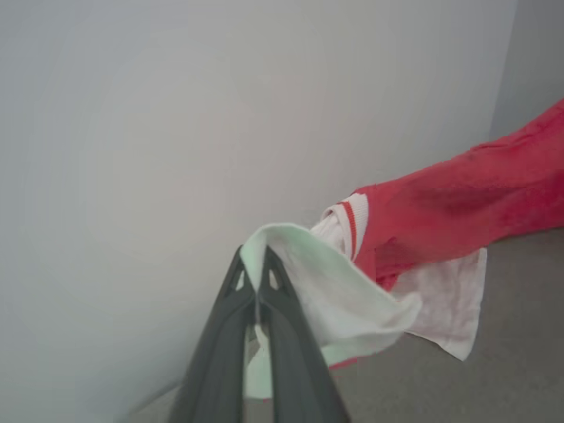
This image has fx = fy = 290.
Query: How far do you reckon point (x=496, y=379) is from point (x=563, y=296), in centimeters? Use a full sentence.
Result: Going straight from point (x=496, y=379) to point (x=563, y=296) covers 10.1 cm.
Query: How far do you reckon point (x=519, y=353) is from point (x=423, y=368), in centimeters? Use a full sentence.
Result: Going straight from point (x=519, y=353) to point (x=423, y=368) covers 7.6 cm.
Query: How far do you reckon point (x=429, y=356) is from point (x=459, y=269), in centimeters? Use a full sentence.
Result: Going straight from point (x=429, y=356) to point (x=459, y=269) covers 9.9 cm.
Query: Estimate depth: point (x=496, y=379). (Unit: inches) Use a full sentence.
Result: The z-distance from the camera to point (x=496, y=379) is 9.2 in.
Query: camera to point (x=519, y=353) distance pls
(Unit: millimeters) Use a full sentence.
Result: In this image, the depth of point (x=519, y=353) is roughly 241 mm.
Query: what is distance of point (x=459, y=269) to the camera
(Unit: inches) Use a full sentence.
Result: Point (x=459, y=269) appears at a camera distance of 12.1 in.
